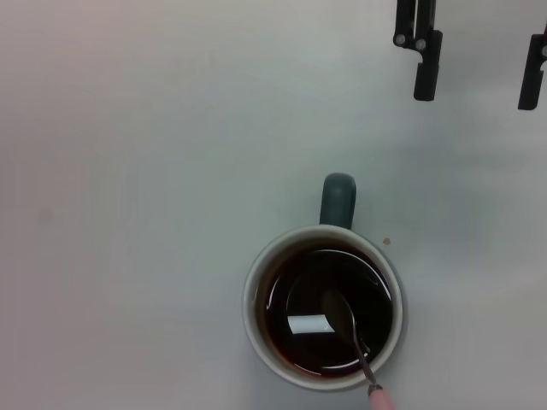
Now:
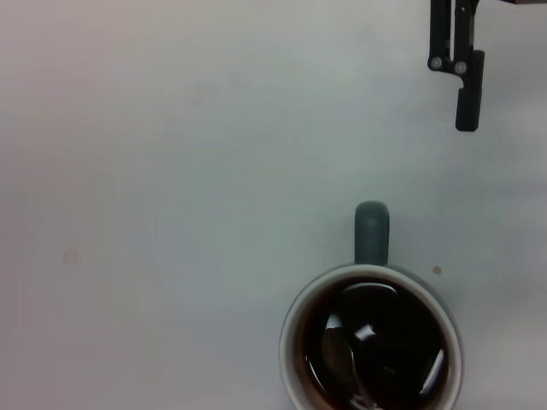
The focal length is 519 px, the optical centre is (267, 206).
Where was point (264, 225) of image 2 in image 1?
[237, 192]
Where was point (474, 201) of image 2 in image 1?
[432, 178]
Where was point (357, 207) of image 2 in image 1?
[326, 178]
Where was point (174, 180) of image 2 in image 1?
[153, 146]
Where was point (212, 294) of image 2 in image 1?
[183, 255]
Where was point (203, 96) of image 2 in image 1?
[185, 67]
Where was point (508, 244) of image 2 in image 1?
[460, 219]
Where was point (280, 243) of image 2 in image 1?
[251, 210]
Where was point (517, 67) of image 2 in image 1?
[479, 57]
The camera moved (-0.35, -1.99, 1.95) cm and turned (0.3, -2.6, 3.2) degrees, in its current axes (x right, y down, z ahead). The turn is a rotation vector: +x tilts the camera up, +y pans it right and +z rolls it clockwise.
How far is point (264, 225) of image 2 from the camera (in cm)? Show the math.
In image 1: (237, 192)
Lens distortion: small
Corrected for the turn = (237, 192) rotated by (-0.3, 2.6, -3.2) degrees = (260, 196)
Disparity in y = 196 - 225 = -29 px
Pixels from centre = 196 - 206 = -10 px
Depth = (focal length × move down - pixels from centre × move ahead) / disparity = (519 × (-1.99) - (-10) × 1.95) / (-29) = (-1032.81 - (-19.5)) / (-29) = -1013.31 / (-29) = 34.9 cm
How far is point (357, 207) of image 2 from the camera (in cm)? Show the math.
In image 1: (326, 178)
Lens distortion: small
Corrected for the turn = (326, 178) rotated by (-0.3, 2.6, -3.2) degrees = (348, 177)
Disparity in y = 177 - 207 = -30 px
Pixels from centre = 177 - 206 = -29 px
Depth = (focal length × move down - pixels from centre × move ahead) / disparity = (519 × (-1.99) - (-29) × 1.95) / (-30) = (-1032.81 - (-56.55)) / (-30) = -976.26 / (-30) = 32.5 cm
